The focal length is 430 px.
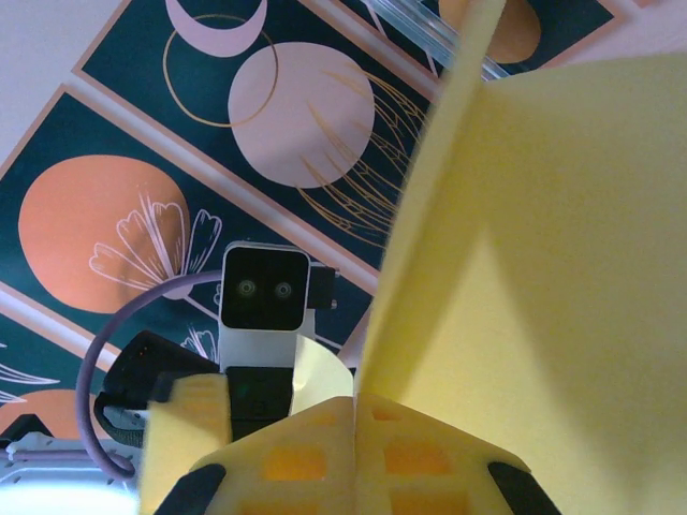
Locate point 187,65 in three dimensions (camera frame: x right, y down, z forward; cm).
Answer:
(-25.9, -32.6, 69.9)

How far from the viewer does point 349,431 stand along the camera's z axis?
0.073m

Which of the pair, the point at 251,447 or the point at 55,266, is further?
the point at 55,266

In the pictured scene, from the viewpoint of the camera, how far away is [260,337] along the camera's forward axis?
0.213m

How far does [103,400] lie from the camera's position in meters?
0.249

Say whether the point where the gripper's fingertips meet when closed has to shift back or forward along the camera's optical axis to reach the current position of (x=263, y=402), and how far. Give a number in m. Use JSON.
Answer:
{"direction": "forward", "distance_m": 0.107}

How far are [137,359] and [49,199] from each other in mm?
565

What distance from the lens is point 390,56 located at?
0.752 metres

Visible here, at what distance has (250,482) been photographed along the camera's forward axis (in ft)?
0.198

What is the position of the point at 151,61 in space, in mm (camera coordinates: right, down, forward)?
(-314, -329, 690)

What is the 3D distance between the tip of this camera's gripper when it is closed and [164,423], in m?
0.078

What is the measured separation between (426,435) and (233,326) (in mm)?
154

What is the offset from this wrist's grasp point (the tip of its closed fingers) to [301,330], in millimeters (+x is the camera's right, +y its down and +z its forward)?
(-24, 2, 130)

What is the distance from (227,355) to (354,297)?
552 millimetres

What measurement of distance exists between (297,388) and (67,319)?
64.8 cm

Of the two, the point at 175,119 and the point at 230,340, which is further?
the point at 175,119

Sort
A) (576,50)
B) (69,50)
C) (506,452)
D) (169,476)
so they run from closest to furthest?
(506,452), (169,476), (576,50), (69,50)

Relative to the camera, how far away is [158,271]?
2.311ft

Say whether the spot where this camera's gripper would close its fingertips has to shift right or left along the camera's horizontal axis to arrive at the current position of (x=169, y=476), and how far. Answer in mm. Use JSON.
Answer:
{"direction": "left", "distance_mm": 56}

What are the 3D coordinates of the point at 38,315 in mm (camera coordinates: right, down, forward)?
(-496, 88, 683)

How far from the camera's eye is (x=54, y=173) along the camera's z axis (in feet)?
2.214

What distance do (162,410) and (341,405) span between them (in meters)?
0.087

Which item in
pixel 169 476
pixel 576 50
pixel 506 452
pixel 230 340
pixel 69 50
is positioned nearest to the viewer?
pixel 506 452

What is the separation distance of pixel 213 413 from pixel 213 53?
70.9 centimetres

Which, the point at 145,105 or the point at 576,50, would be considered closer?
the point at 576,50

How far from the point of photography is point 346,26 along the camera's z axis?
738 mm

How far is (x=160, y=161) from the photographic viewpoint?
0.699m
